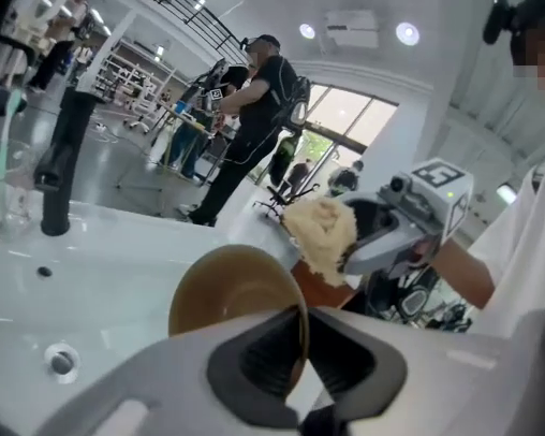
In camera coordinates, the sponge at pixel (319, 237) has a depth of 12 centimetres.
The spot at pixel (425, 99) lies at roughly 255 centimetres from the camera.
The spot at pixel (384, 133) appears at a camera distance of 312 centimetres.
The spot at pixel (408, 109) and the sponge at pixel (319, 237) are 516 centimetres apart.
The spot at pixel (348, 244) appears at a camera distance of 12 centimetres.
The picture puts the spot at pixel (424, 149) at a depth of 170 centimetres.
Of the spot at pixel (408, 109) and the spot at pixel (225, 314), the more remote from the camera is the spot at pixel (408, 109).
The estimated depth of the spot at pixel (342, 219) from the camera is 12 centimetres.
